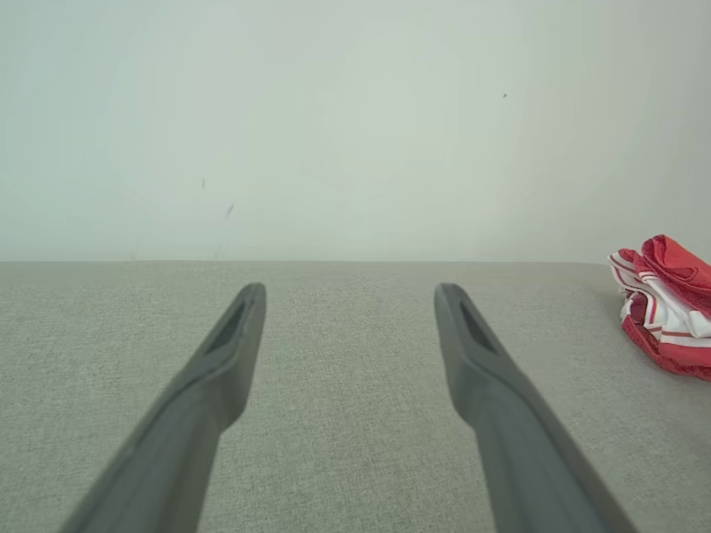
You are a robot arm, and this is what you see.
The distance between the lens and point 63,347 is 27.6 cm.
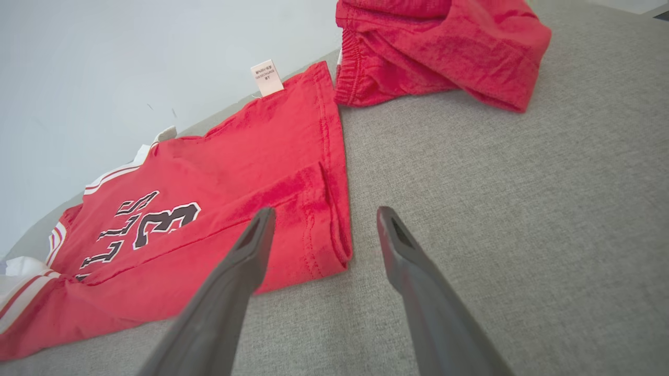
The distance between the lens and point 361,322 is 12.4 cm.
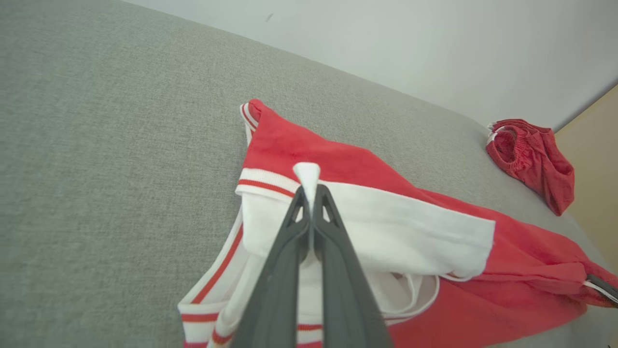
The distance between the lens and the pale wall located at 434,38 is 54.0 cm.
